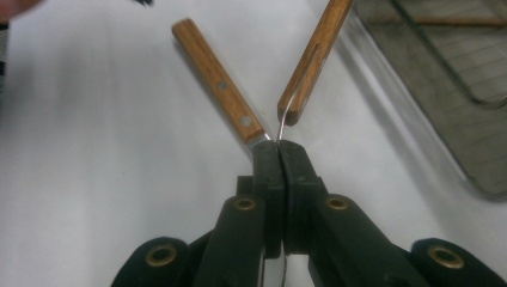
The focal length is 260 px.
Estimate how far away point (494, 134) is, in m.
0.105
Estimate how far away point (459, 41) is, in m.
0.159
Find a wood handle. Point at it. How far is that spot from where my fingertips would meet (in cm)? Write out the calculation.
Where the fingertips would meet: at (273, 158), depth ≈ 11.2 cm
Wood handle: at (246, 126), depth ≈ 13.9 cm
Forward = object depth - fingertip depth = 13.9 - 11.2 = 2.7 cm
Right of the fingertips ≈ -1.2 cm
Down from the fingertips ≈ -1.6 cm
Total distance = √(forward² + right² + down²) = √(2.7² + (-1.2)² + (-1.6)²) = 3.4 cm
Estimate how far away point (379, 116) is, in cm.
14.5
